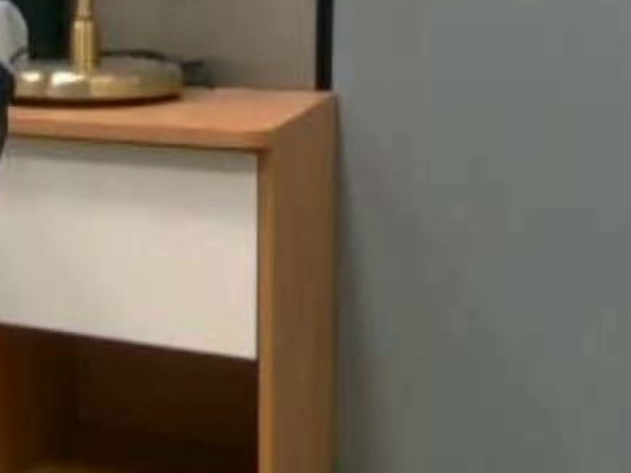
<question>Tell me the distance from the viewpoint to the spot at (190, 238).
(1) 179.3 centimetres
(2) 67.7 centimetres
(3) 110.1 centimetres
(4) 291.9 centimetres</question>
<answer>2</answer>
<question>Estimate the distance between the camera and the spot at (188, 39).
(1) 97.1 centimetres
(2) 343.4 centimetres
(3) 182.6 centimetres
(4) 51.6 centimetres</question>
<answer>1</answer>
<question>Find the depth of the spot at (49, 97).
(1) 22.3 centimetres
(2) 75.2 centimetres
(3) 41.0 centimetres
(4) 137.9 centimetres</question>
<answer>2</answer>
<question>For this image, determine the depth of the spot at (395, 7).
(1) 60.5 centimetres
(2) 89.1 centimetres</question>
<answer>2</answer>
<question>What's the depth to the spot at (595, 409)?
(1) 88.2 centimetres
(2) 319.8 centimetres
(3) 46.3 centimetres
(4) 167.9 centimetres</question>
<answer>1</answer>
